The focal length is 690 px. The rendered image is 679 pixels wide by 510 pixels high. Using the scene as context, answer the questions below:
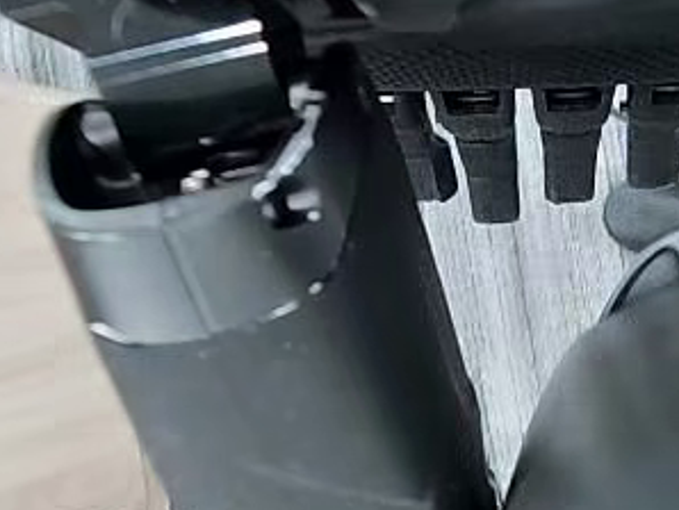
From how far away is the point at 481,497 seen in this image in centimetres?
8.6

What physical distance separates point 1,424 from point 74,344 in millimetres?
93

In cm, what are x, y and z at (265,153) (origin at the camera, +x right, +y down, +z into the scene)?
(-0.6, -0.9, 6.5)

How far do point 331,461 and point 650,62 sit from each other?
0.054 m

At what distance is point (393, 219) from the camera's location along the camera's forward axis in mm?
66

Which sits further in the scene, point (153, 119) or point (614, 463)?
point (614, 463)

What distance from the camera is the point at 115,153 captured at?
0.070 m

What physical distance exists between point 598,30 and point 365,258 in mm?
30

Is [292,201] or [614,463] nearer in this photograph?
[292,201]

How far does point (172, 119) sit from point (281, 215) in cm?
1.4

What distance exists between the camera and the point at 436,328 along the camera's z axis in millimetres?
76

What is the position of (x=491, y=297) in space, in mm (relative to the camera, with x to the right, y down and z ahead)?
(134, 38, 598)

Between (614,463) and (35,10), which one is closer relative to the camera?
(35,10)

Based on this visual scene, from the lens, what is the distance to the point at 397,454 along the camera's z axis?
0.072 meters

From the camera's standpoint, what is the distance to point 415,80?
0.247 ft

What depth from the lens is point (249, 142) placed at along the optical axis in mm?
65

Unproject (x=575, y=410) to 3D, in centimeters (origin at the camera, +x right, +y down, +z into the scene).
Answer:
(3.8, 2.5, 10.5)

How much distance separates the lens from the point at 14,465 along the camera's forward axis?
0.622 meters

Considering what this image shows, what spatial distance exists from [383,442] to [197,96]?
38mm

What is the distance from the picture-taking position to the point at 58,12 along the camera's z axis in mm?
64
